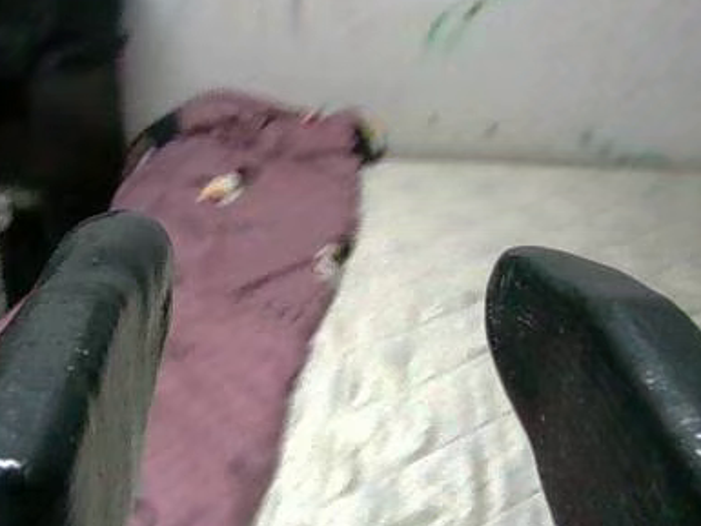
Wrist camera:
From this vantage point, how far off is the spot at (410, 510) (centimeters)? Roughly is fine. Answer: 65 cm
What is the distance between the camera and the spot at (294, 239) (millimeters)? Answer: 1058 mm
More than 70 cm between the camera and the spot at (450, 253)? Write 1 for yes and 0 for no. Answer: 1
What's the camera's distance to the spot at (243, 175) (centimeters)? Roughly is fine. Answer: 125 cm
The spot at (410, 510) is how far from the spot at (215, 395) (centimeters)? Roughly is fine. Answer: 22 cm
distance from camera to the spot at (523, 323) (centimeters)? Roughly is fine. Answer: 10 cm
